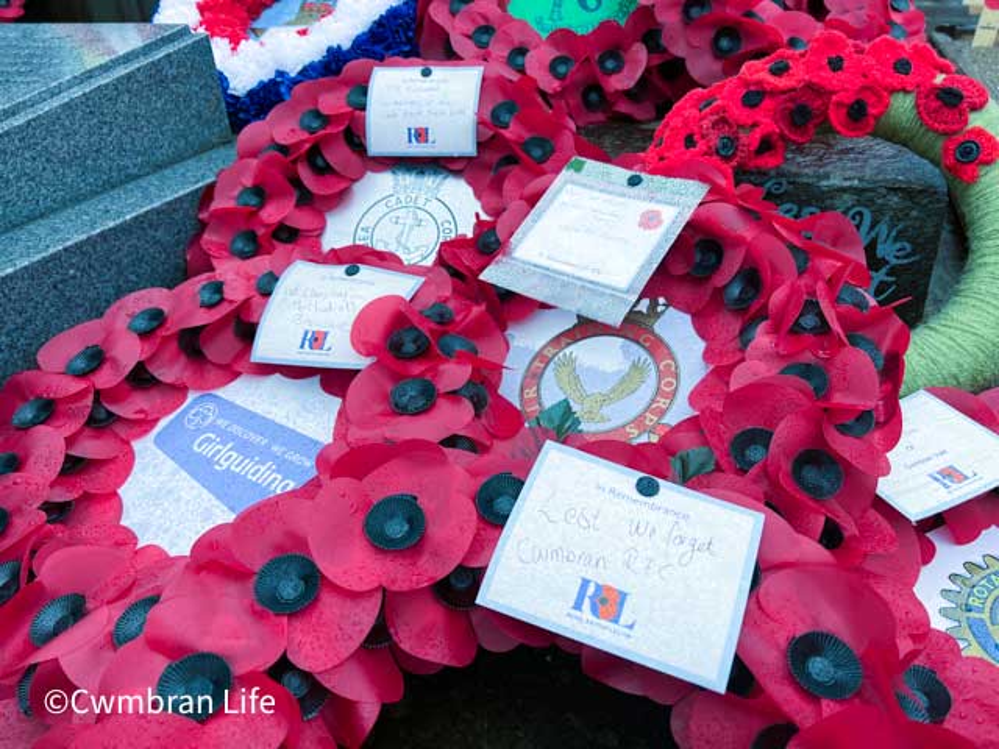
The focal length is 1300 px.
The 3D distance between the poppy wreath at pixel [337, 158] and the black poppy center at pixel [195, 685] comes to 0.581 meters.
The 3D distance between the spot at pixel [547, 595] and the spot at pixel [255, 219] comes to 0.542 meters.
The 3D distance between the spot at pixel [826, 88] and the spot at pixel [799, 267] comes to 0.227 meters.
The distance from the camera to the poppy wreath at pixel [337, 158] is 1.127 meters.
The black poppy center at pixel [195, 685] has a depth from the camera of 0.659 meters.
From the lens, the spot at pixel [547, 595] is about 0.689 meters away.
Looking through the camera, the spot at pixel [826, 88] is about 1.018 meters away.
